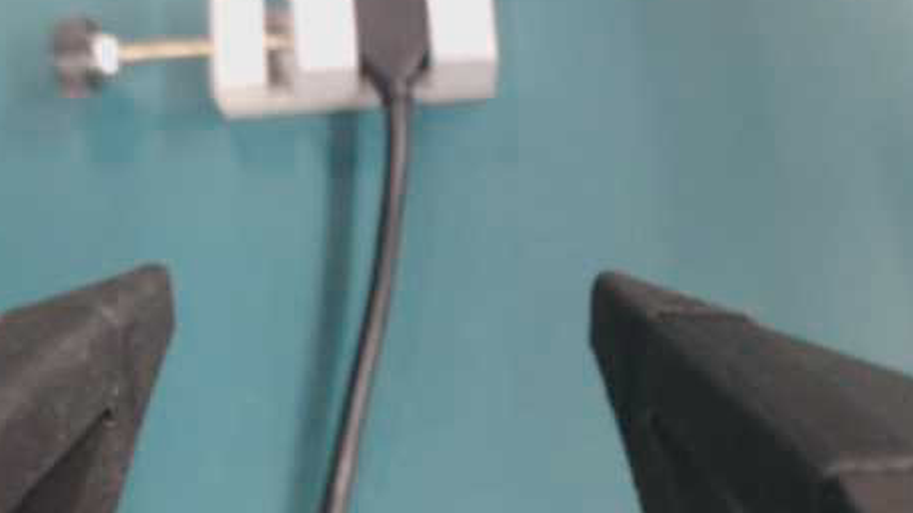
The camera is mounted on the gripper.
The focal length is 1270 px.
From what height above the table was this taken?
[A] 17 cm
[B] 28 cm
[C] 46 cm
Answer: B
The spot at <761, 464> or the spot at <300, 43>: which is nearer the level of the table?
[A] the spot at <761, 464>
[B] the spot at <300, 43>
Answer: B
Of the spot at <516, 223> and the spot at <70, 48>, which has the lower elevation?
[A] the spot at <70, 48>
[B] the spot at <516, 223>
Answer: B
